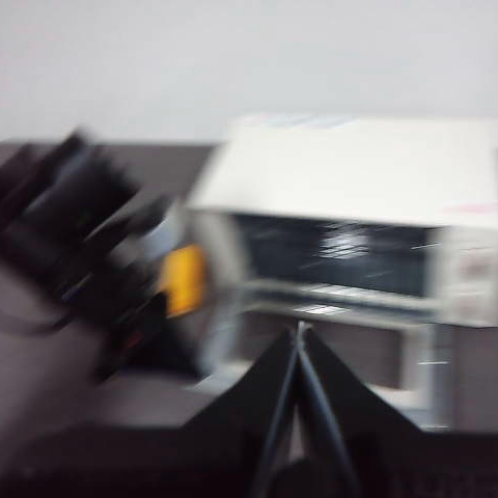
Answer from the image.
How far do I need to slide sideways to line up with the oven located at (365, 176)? Right 7.5 centimeters
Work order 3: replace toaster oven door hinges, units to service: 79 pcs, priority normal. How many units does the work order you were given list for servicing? The work order lists 79 pcs for servicing.
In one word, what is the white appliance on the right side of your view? Oven
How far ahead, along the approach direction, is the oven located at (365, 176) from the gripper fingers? ~42.2 centimeters
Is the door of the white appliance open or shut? The door of the white appliance is open, folded down at the front.
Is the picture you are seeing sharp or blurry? The picture is blurry, as if from motion.
